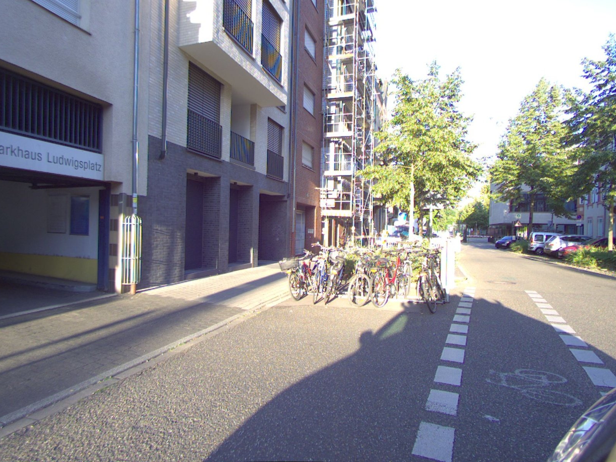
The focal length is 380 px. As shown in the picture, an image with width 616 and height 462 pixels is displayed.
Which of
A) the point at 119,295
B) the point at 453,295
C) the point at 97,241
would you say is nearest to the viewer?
the point at 119,295

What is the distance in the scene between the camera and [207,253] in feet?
38.3

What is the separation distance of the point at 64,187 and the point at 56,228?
37.8 inches

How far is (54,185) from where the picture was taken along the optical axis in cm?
841

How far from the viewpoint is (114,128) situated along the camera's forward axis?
753 cm

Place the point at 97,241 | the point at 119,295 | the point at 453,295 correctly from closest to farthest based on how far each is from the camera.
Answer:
the point at 119,295
the point at 97,241
the point at 453,295

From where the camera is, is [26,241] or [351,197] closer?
[26,241]

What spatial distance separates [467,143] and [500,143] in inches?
679

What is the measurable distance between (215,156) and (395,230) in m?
18.7

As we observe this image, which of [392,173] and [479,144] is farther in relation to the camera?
[479,144]

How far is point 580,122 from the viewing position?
20869 mm

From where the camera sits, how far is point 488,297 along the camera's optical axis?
8.67m

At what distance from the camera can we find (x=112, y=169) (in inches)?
295

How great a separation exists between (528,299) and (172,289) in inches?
305

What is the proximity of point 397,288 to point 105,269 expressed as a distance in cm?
617

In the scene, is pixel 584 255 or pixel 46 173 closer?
pixel 46 173

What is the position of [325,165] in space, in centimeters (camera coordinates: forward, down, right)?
(2147, -351, 93)

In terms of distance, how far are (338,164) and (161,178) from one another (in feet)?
45.8

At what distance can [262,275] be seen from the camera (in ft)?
37.3

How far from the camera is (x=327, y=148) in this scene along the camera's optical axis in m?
21.2

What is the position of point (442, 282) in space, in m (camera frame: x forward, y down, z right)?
(7.75, 0.99, 2.66)

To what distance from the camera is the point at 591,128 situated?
20.3 metres

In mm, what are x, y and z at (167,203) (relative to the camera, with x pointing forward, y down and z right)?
(9127, -651, -3422)
